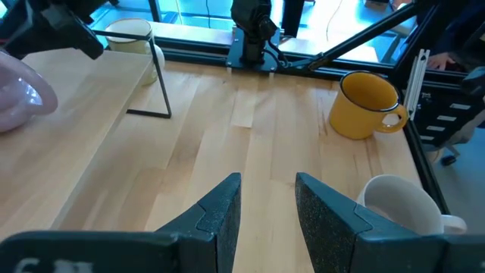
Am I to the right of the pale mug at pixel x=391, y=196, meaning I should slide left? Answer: no
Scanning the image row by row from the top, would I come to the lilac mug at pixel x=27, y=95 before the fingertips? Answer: yes
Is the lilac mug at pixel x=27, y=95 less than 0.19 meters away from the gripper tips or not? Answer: no
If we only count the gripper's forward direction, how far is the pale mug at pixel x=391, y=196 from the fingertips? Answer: 22.2 centimeters
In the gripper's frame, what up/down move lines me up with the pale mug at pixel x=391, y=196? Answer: 15.3 centimeters down
